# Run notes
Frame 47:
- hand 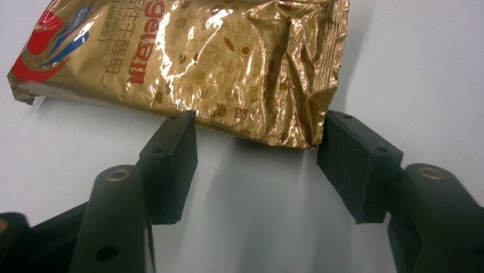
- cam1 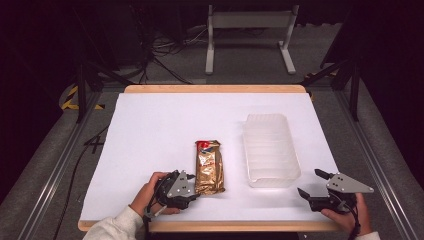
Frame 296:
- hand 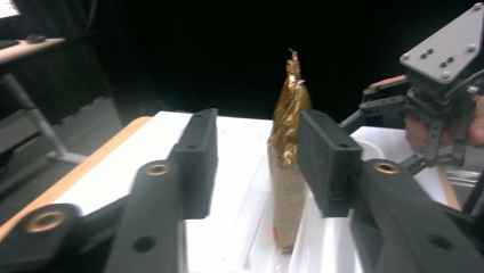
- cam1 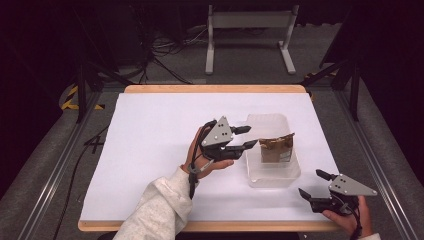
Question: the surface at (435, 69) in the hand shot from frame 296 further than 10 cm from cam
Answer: Yes

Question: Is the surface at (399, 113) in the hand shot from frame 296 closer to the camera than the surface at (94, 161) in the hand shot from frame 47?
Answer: No

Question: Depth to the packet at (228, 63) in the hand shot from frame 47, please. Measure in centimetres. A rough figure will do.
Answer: 11 cm

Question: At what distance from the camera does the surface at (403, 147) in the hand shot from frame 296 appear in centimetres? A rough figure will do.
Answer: 37 cm

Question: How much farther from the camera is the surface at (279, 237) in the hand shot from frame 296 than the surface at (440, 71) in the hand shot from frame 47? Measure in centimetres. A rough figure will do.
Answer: 13 cm

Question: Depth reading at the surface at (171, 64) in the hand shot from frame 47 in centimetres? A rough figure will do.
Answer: 12 cm

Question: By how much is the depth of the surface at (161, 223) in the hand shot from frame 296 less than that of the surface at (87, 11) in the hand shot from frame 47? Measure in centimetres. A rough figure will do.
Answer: 8 cm

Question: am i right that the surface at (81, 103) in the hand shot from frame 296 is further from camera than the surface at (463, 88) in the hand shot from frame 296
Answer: Yes

